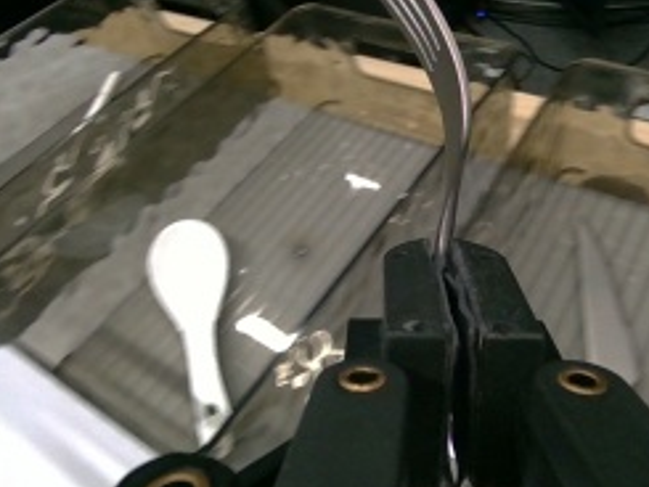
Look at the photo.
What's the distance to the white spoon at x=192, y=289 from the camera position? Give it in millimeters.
Estimated at 317 millimeters.
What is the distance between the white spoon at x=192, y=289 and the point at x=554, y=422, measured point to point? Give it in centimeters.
Somewhere around 27.3 centimeters.
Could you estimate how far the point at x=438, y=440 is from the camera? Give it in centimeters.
I'd say 7.7 centimeters.
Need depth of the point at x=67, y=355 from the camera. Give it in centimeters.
About 32.8 centimeters.
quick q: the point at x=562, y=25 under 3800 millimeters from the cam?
Yep.
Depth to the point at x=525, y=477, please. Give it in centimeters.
Roughly 7.1 centimeters from the viewpoint.
